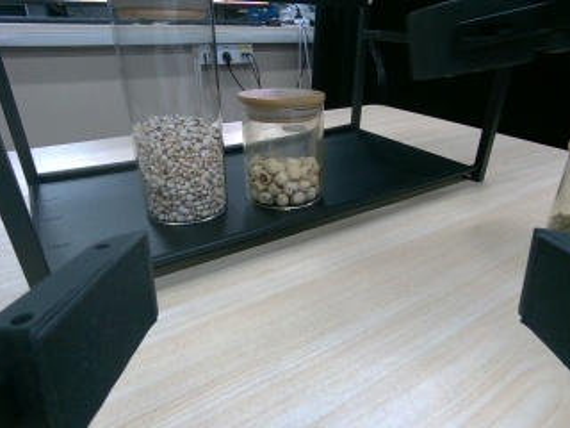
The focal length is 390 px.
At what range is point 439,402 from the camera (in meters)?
0.17

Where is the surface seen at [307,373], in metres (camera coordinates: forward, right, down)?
(0.191, 0.011, 0.079)

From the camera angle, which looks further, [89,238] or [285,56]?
[285,56]

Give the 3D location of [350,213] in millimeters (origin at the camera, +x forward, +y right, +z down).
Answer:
(354, 60, -1)

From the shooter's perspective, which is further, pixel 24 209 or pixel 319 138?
pixel 319 138

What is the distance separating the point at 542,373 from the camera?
0.19 m

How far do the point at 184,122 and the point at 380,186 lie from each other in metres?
0.21

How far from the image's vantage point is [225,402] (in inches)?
6.98

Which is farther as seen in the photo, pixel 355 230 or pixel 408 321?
pixel 355 230

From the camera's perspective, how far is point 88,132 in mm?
1790

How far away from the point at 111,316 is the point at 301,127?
0.26 metres

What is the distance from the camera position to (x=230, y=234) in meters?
0.29

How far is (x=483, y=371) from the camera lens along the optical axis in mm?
190

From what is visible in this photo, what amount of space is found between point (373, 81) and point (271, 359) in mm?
1304

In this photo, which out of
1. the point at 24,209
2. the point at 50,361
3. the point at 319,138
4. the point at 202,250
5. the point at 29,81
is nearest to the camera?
the point at 50,361

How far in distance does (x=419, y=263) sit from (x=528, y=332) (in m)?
0.09

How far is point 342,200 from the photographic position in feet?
1.18

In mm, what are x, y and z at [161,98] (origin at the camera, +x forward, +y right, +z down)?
(269, -84, -79)

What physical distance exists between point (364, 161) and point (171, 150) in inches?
10.06

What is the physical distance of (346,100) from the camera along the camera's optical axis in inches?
56.05

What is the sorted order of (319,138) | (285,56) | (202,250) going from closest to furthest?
(202,250) → (319,138) → (285,56)

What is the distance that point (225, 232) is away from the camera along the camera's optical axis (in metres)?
0.30

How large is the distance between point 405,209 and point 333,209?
8.1cm

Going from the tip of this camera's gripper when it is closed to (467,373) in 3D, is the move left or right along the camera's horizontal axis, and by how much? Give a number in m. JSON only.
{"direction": "right", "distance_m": 0.076}

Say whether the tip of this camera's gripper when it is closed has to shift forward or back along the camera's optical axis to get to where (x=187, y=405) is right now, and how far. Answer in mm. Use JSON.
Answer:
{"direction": "forward", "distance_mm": 63}

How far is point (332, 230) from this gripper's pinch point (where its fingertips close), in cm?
21.6

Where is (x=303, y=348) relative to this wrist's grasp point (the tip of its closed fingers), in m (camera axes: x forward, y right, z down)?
(0.093, -0.006, 0.064)
